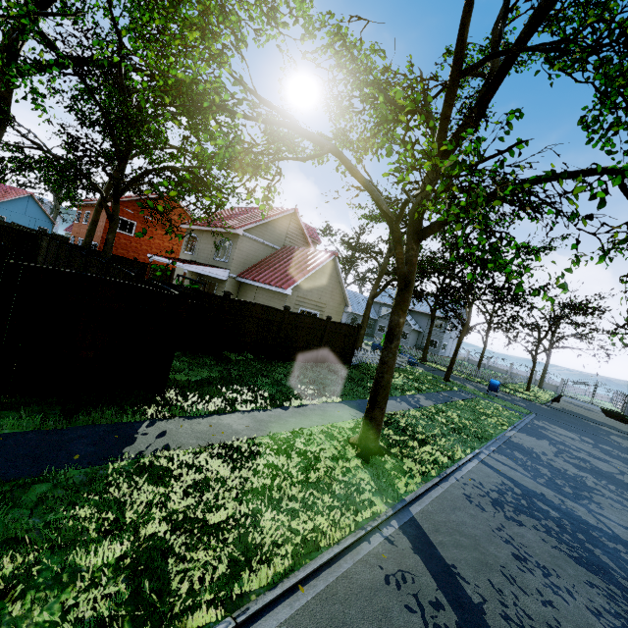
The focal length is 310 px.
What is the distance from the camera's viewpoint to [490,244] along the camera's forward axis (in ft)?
14.6

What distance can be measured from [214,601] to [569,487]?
10895 millimetres

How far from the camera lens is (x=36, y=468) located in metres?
4.18

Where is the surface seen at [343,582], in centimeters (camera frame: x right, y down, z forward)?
(38, 337, 394)

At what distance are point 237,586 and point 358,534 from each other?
6.79 feet

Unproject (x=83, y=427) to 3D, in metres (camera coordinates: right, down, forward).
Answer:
(-3.94, 1.94, 5.38)

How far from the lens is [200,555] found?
3.61 metres

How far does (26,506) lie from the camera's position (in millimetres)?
3580

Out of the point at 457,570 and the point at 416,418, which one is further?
the point at 416,418

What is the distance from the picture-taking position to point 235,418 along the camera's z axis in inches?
291

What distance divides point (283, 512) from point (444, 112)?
8309 millimetres

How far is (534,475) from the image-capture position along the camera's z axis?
9586 millimetres

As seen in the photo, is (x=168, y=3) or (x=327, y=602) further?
(x=168, y=3)

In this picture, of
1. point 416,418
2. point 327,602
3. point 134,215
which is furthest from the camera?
point 134,215

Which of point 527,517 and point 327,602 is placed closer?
point 327,602

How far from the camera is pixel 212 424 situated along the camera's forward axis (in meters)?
6.79

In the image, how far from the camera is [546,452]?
1251 centimetres

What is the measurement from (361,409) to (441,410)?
5312 millimetres

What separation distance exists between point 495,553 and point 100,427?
712cm

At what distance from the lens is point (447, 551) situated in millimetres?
5020

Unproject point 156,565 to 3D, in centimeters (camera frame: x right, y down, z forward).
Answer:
(-171, 273, 340)

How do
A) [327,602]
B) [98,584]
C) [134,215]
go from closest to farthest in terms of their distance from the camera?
[98,584], [327,602], [134,215]

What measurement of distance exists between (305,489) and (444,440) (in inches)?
251
